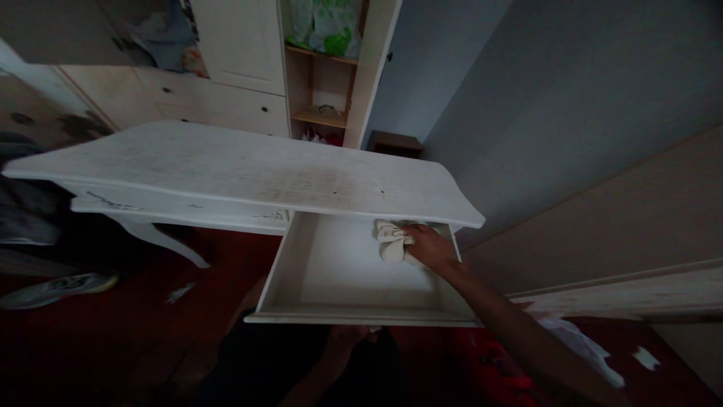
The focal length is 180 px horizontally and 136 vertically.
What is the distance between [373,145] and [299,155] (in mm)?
1307

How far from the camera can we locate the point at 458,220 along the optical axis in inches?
17.04

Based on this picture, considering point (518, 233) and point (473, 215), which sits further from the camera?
point (518, 233)

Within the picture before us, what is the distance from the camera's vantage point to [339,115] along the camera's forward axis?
139.5cm

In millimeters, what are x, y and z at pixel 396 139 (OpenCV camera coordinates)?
(359, -822, 1680)

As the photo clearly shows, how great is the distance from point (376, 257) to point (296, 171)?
0.357 metres

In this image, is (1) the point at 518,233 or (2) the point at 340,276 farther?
(1) the point at 518,233

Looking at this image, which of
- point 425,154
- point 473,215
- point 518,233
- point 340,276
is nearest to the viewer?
point 340,276

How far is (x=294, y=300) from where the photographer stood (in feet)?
1.187

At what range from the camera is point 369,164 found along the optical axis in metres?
0.576

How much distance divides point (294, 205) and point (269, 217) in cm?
11.3

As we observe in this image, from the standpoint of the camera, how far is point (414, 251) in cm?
38.1

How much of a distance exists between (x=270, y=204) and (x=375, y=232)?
27.3cm

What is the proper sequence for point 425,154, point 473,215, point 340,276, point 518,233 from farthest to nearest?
point 425,154 > point 518,233 > point 473,215 > point 340,276

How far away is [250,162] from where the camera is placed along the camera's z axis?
465 mm

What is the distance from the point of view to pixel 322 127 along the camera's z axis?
1744 millimetres

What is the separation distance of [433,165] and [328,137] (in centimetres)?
135.3

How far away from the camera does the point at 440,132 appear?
1.498 metres

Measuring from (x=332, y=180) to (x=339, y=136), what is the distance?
1.550m

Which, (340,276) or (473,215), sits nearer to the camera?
(340,276)

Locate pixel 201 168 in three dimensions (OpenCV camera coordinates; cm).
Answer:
(-36.0, -11.0, 40.4)

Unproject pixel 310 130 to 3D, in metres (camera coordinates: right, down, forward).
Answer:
(-0.434, -0.886, 1.593)

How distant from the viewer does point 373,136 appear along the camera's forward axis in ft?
5.599
